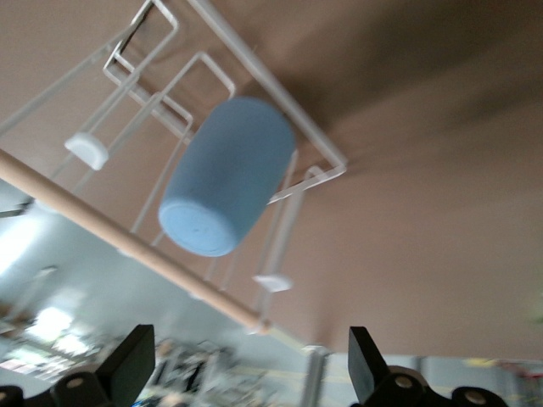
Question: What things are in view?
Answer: Blue cup, white wire rack, wooden rod, black gripper fingers

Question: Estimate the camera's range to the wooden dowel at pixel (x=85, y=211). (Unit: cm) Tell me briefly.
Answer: Estimated at 21.1cm.

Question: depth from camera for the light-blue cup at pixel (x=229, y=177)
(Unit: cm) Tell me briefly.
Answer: About 21.5cm from the camera.

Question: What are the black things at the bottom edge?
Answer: Gripper fingers

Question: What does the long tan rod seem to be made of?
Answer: Wood

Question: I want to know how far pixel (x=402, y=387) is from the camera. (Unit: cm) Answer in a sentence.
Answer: Pixel (x=402, y=387) sits about 10.1cm away.

